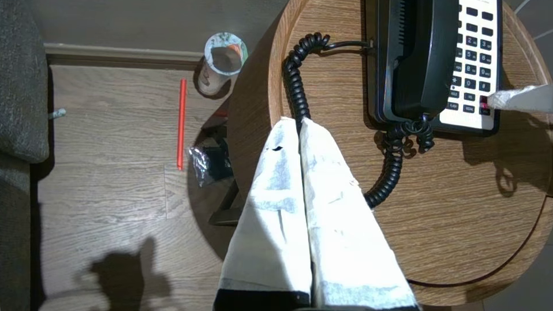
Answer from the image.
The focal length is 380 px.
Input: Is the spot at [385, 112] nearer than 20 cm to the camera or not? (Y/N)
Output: N
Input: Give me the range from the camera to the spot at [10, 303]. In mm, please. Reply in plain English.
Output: From the lens, the spot at [10, 303] is about 529 mm away.
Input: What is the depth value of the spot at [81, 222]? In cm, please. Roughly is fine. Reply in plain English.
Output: The distance from the camera to the spot at [81, 222] is 79 cm.
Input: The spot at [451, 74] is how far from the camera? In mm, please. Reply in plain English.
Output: The estimated depth of the spot at [451, 74] from the camera is 340 mm.
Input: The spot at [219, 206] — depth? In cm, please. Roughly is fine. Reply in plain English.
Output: The spot at [219, 206] lies at roughly 91 cm from the camera.
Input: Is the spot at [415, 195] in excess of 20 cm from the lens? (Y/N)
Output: Y
